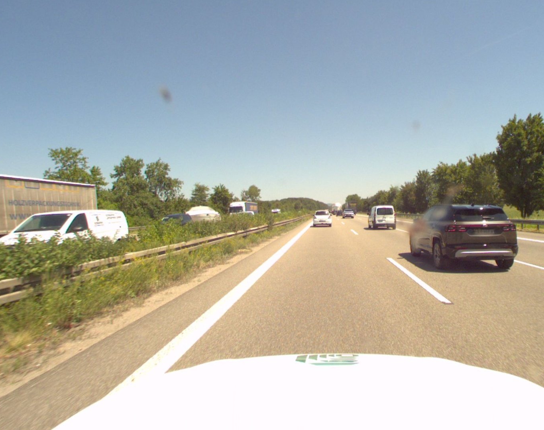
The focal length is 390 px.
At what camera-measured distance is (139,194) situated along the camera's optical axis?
5787 cm

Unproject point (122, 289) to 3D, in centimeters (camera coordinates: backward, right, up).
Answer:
(-647, -230, -115)

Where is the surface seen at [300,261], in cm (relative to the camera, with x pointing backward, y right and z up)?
(-1166, 94, -137)

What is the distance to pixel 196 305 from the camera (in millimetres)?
6545

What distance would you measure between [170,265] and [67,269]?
2812 mm

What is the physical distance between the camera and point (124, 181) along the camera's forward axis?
185 feet

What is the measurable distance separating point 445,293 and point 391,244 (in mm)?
9873

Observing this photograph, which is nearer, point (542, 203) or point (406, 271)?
point (406, 271)

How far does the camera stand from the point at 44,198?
2385cm

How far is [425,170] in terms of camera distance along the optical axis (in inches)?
2578

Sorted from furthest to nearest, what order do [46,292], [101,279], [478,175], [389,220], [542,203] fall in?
[478,175] > [542,203] > [389,220] > [101,279] > [46,292]

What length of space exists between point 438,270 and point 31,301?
26.3 ft

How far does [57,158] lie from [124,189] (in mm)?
11927

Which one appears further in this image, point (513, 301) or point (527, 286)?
point (527, 286)

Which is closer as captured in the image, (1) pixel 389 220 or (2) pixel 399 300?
(2) pixel 399 300

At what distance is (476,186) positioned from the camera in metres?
43.2

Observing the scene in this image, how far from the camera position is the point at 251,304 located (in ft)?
21.2

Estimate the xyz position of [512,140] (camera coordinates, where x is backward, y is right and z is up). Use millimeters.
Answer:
(-32829, 22163, 6746)

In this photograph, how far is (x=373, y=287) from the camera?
738 cm

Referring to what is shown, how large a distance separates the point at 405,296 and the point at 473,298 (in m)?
1.11

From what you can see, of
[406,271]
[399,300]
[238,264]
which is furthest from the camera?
[238,264]

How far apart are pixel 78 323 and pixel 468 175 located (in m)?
49.5

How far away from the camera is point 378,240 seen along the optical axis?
1877 cm
